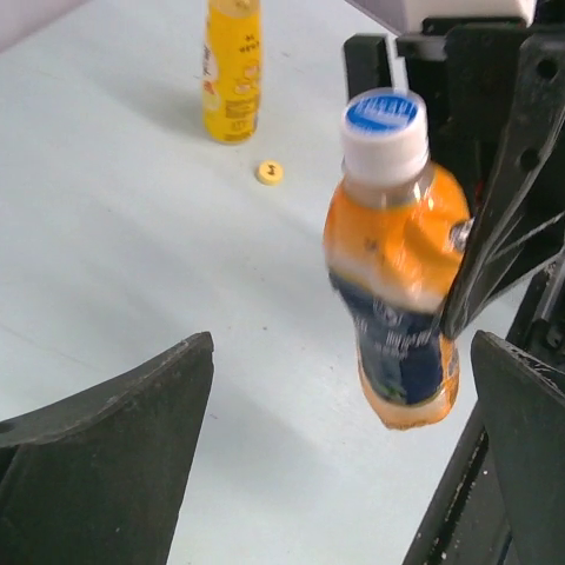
(1) After a horizontal mirror of the image, is the tall yellow bottle at pixel <232, 55> found to the right or left of the white cap at pixel <384, 120>?
1) right
2) left
Solution: 1) right
(2) To nudge the tall yellow bottle at pixel <232, 55> with the gripper, which way should the gripper head, left or right, from the camera's view?
1) left
2) right
Solution: 1) left
(3) If this photo were converted to a disparity image with closer points shown lighter, which would be darker, the tall yellow bottle at pixel <232, 55> or the white cap at pixel <384, 120>?
1) the tall yellow bottle
2) the white cap
Solution: 1) the tall yellow bottle
